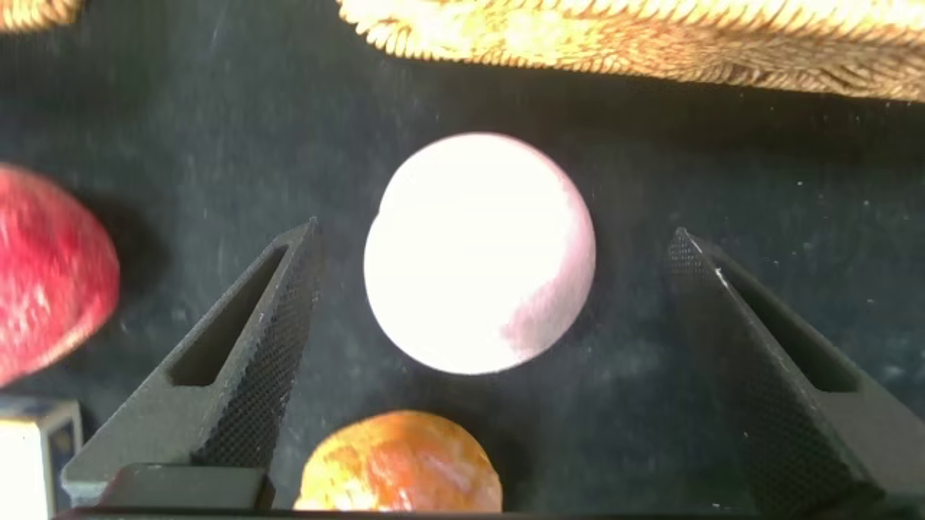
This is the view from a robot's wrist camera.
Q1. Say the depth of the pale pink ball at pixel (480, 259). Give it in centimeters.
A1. About 11.9 centimeters.

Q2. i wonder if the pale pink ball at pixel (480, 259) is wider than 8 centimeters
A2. No.

